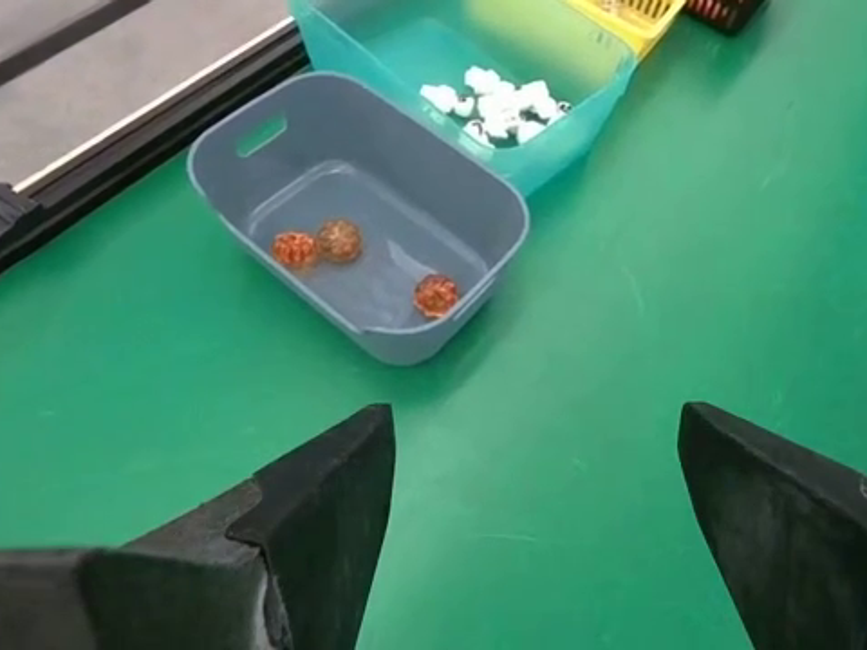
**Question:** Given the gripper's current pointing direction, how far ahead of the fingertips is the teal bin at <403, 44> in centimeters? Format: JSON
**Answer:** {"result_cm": 36.5}

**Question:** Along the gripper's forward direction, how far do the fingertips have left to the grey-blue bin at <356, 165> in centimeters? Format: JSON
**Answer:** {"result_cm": 26.6}

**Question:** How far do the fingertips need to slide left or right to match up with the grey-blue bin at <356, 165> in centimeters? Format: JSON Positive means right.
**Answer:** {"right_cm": -8.7}

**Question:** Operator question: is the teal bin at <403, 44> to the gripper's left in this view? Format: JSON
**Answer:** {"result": true}

